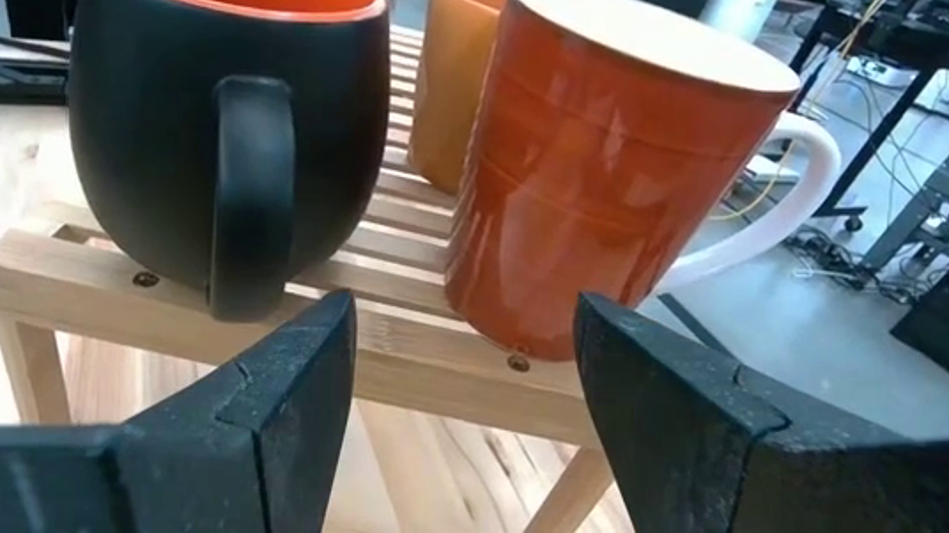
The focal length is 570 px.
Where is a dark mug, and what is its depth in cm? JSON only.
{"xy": [223, 107], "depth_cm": 14.4}
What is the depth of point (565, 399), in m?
0.219
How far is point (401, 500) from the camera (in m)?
0.353
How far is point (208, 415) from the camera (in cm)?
6.1
